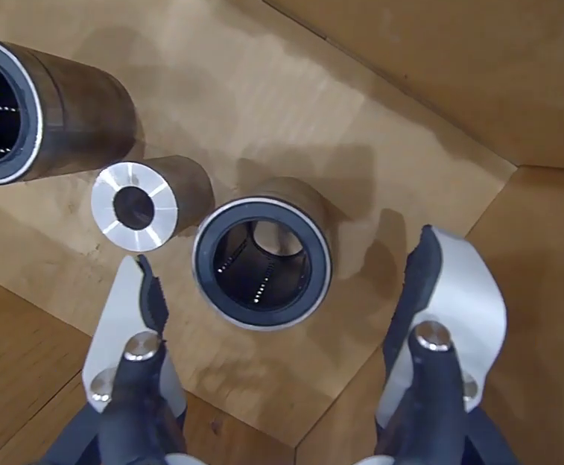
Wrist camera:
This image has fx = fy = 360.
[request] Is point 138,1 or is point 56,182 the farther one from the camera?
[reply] point 56,182
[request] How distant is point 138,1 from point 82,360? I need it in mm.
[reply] 197
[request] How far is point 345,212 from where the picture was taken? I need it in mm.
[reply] 189
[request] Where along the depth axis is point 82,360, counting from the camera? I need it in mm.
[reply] 208
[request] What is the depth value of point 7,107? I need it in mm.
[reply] 158
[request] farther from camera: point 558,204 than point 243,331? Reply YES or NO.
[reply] NO
